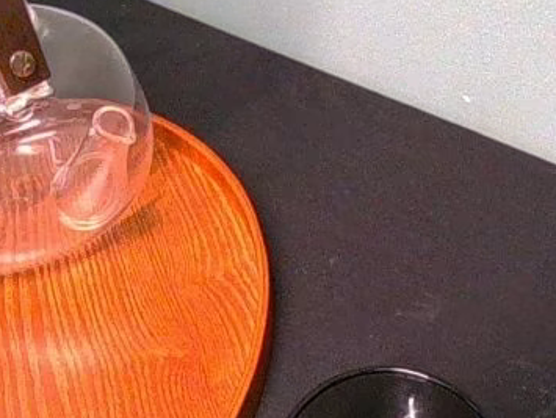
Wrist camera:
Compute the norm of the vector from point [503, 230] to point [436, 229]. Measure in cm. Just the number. 3.4
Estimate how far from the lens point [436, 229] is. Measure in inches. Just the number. 11.9
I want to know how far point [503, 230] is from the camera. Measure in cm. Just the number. 29.6
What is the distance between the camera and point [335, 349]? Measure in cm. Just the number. 25.2
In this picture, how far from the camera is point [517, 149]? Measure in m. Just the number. 0.345
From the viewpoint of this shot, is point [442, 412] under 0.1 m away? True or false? False
